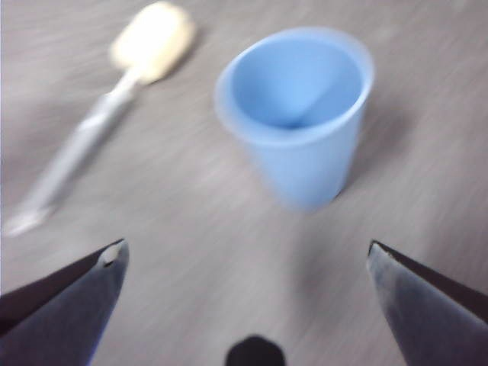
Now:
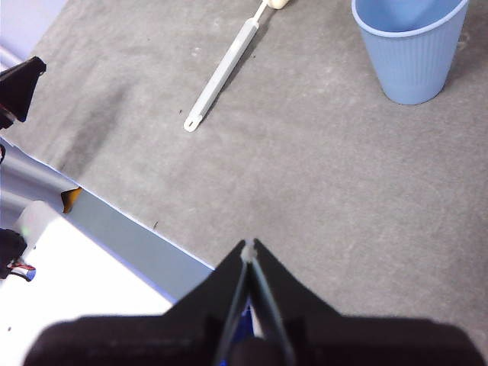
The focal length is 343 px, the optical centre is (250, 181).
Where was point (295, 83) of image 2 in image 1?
[169, 174]
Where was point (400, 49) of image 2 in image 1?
[288, 156]
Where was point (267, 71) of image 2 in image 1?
[134, 156]
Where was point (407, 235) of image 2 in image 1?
out of view
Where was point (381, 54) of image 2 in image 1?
[264, 158]
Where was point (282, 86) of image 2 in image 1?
[153, 177]
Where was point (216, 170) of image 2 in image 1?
hidden
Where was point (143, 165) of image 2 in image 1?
out of view
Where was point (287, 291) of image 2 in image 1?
on the gripper
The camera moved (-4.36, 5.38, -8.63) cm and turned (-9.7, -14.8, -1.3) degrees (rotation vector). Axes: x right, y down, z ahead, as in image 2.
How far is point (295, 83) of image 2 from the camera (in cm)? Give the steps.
In image 1: (169, 174)
Lens distortion: small
Without the rotation = (169, 174) rotated by (9.7, 14.8, 1.3) degrees = (259, 115)
Shift in x = 259 - 295 = -36 px
Pixels from centre = 259 - 250 = 9 px
Depth = (focal length * move right - pixels from centre * move ahead) / shift = (343 * (-4.36) - 9 * (-8.63)) / (-36) = (-1495.48 - (-77.67)) / (-36) = -1417.81 / (-36) = 39.4 cm
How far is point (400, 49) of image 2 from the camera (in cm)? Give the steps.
In image 1: (288, 156)
Lens distortion: small
Without the rotation = (288, 156) rotated by (9.7, 14.8, 1.3) degrees = (387, 94)
Shift in y = 94 - 49 = 45 px
Pixels from centre = 94 - 181 = -87 px
Depth = (focal length * move down - pixels from centre * move ahead) / shift = (343 * 5.38 - (-87) * (-8.63)) / 45 = (1845.34 - 750.81) / 45 = 1094.53 / 45 = 24.3 cm
